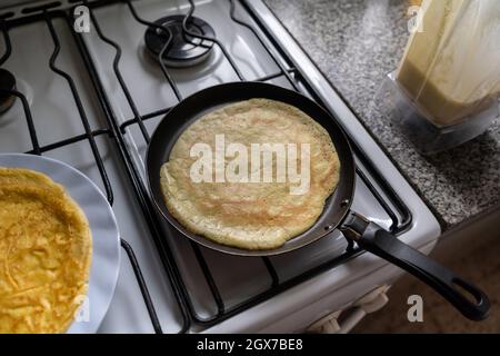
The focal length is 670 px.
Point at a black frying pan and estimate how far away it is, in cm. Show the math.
Pixel: (333, 206)
Edges: (173, 109), (487, 303)
Apparent size = sqrt((487 - 173)^2 + (303 - 109)^2) = 369 px
Real size: about 41.4 cm
Distance = focal length * real size / apparent size = 670 * 41.4 / 369 = 75.2 cm
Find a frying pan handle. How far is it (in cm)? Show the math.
Pixel: (418, 266)
Edges: (346, 220), (488, 310)
Apparent size = sqrt((488 - 346)^2 + (310 - 220)^2) = 168 px
Real size: about 17.2 cm
Distance = focal length * real size / apparent size = 670 * 17.2 / 168 = 68.6 cm
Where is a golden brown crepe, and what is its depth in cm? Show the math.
Pixel: (251, 199)
Edges: (167, 206), (333, 150)
Apparent size = sqrt((333 - 167)^2 + (206 - 150)^2) = 175 px
Real size: about 20.2 cm
Distance = focal length * real size / apparent size = 670 * 20.2 / 175 = 77.3 cm
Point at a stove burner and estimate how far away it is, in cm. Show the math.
Pixel: (180, 41)
Edges: (145, 39), (212, 43)
Apparent size = sqrt((212 - 145)^2 + (43 - 39)^2) = 67 px
Real size: about 9.2 cm
Distance = focal length * real size / apparent size = 670 * 9.2 / 67 = 92.0 cm
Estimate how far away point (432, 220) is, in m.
0.775
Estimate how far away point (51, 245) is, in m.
0.735
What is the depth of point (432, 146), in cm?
83.8
